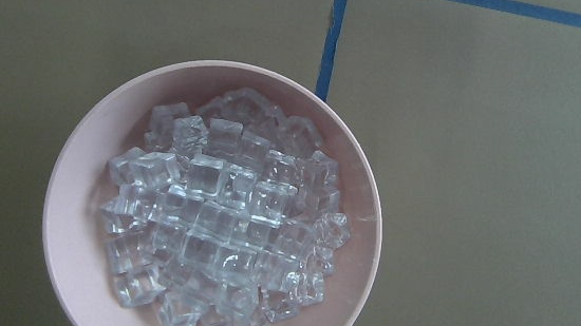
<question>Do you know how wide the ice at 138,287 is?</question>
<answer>roughly 2.8 centimetres</answer>
